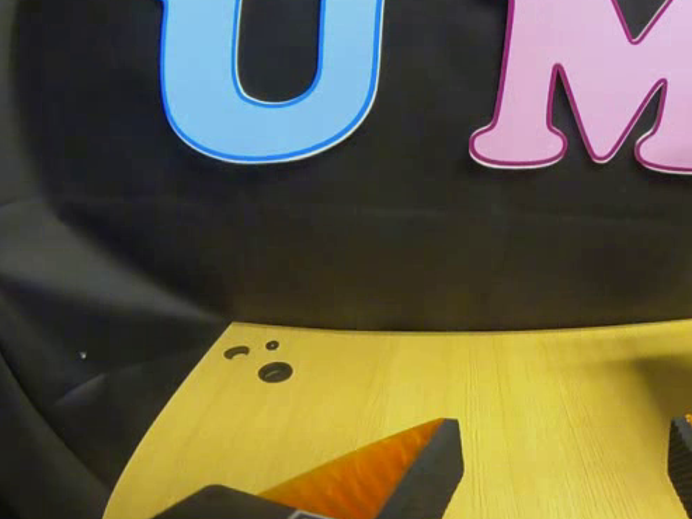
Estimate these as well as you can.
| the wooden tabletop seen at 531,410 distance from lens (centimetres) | 50 |
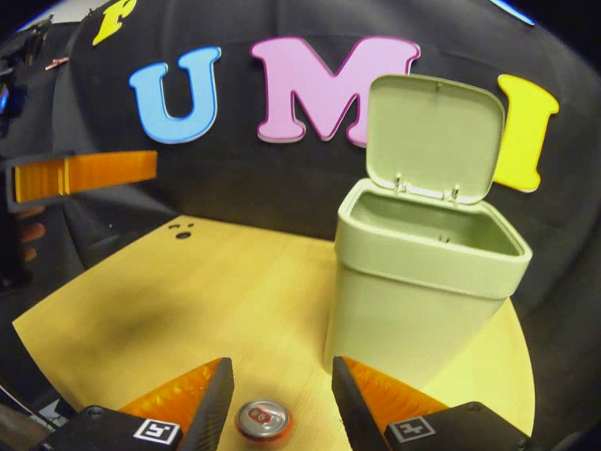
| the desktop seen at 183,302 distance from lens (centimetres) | 48 |
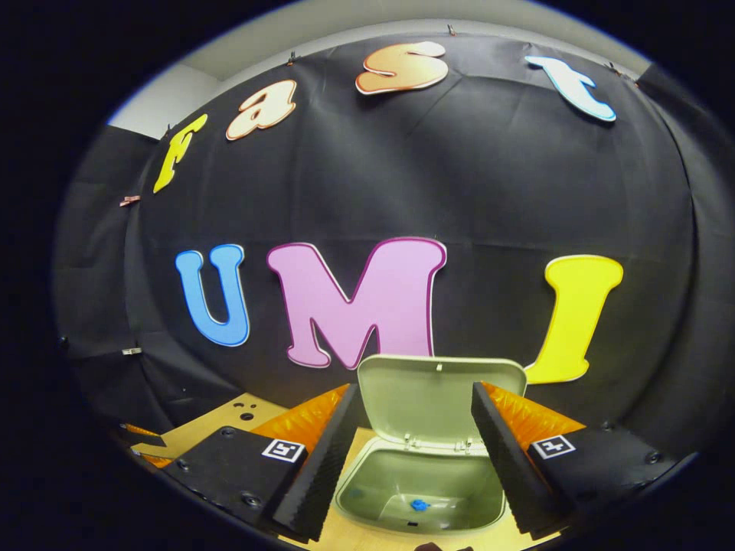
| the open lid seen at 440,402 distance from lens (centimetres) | 24 |
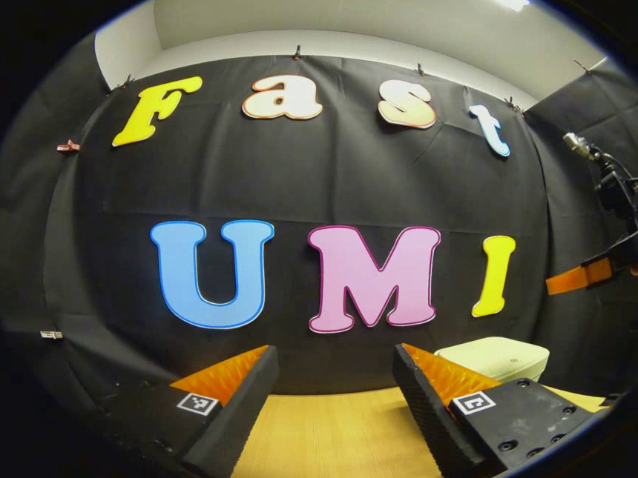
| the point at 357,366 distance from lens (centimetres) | 57 |
